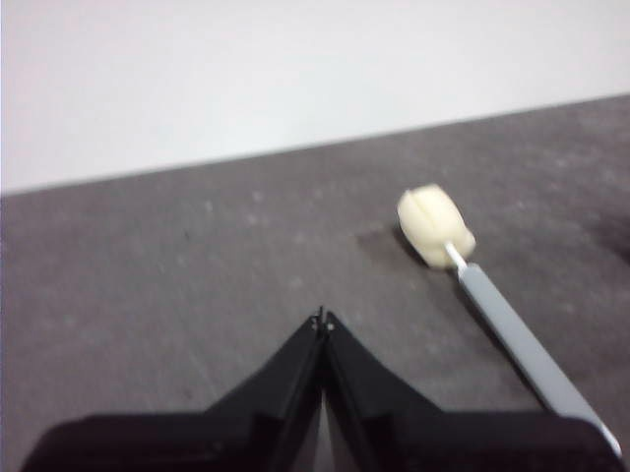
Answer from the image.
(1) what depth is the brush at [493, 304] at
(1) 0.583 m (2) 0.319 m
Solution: (2)
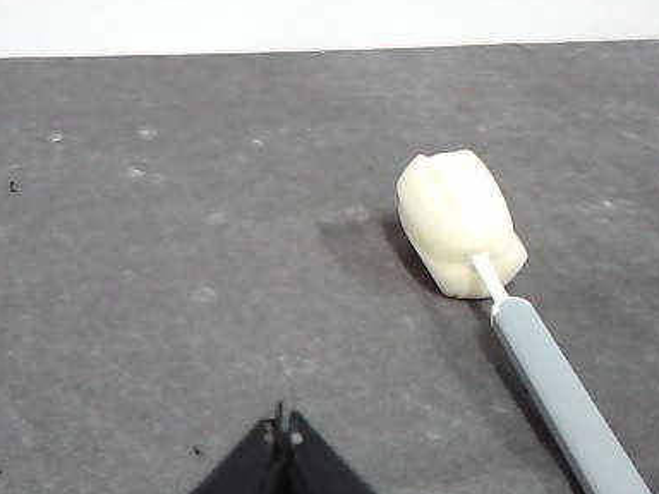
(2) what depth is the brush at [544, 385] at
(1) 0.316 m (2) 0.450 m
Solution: (1)
